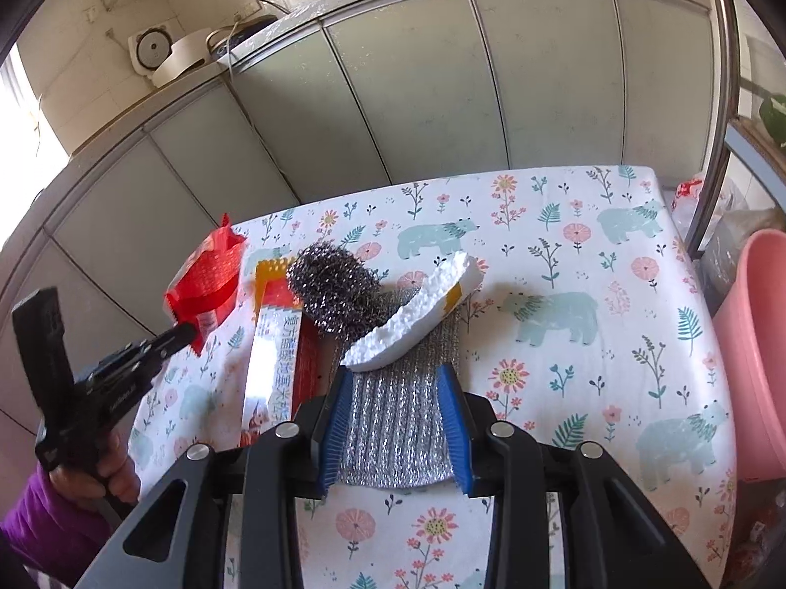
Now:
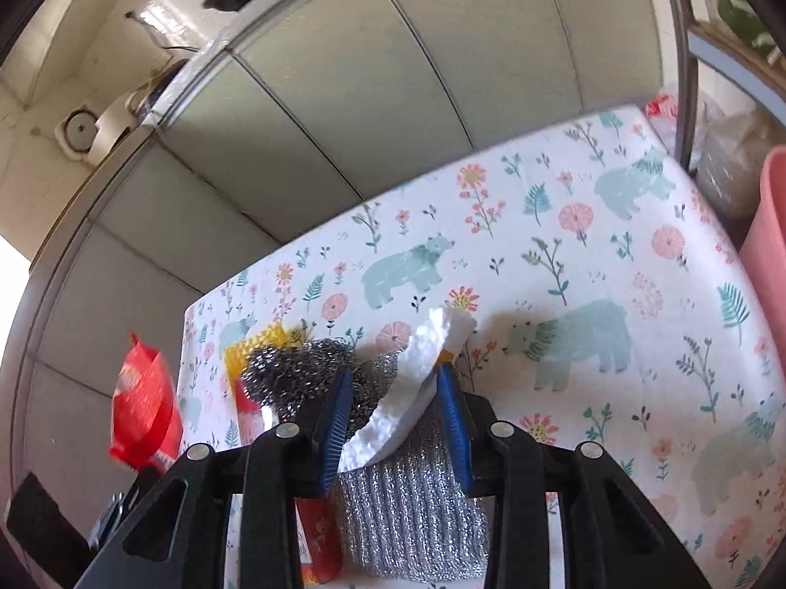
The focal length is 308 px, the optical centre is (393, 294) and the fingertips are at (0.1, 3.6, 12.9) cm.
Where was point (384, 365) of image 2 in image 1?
[400, 298]
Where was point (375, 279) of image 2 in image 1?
[408, 238]
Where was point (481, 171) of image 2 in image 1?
[514, 182]
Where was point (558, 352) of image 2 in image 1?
[540, 319]
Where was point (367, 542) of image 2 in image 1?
[344, 441]
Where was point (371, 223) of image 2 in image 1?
[416, 197]
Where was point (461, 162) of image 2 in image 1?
[500, 172]
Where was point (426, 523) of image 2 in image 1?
[404, 428]
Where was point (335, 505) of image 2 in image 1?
[326, 403]
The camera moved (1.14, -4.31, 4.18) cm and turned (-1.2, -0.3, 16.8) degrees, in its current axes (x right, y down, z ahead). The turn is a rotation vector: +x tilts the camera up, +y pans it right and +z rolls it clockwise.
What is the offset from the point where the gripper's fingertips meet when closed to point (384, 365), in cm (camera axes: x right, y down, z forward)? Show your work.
In image 1: (400, 298)
Lens distortion: small
With the camera's turn undone = (400, 298) rotated by (1.2, 0.3, -16.8) degrees = (402, 289)
Disparity in y = 289 - 365 = -76 px
Pixels from centre = 289 - 294 = -5 px
Depth = (focal length * move down - pixels from centre * move ahead) / disparity = (308 * (-4.31) - (-5) * 4.18) / (-76) = (-1327.48 - (-20.9)) / (-76) = -1306.58 / (-76) = 17.2 cm
Right of the camera = (x - centre x) * depth / focal length = (384 - 393) * 17.2 / 308 = -0.5 cm
Down from the camera = (y - centre y) * depth / focal length = (365 - 294) * 17.2 / 308 = 4.0 cm
Offset = (right, down, depth) - fingertips = (-0.5, 4.0, 17.2) - (0.1, 3.6, 12.9) = (-0.6, 0.4, 4.3) cm
If I closed now, would that point be between the fingertips? no
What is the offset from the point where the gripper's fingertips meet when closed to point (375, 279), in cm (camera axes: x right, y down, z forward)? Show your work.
In image 1: (408, 238)
Lens distortion: small
With the camera's turn undone = (408, 238) rotated by (1.2, 0.3, -16.8) degrees = (392, 229)
Disparity in y = 229 - 279 = -50 px
Pixels from centre = 229 - 294 = -65 px
Depth = (focal length * move down - pixels from centre * move ahead) / disparity = (308 * (-4.31) - (-65) * 4.18) / (-50) = (-1327.48 - (-271.7)) / (-50) = -1055.78 / (-50) = 21.1 cm
Right of the camera = (x - centre x) * depth / focal length = (375 - 393) * 21.1 / 308 = -1.2 cm
Down from the camera = (y - centre y) * depth / focal length = (279 - 294) * 21.1 / 308 = -1.0 cm
Offset = (right, down, depth) - fingertips = (-1.2, -1.0, 21.1) - (0.1, 3.6, 12.9) = (-1.3, -4.6, 8.2) cm
If I closed now, would that point be between the fingertips? no
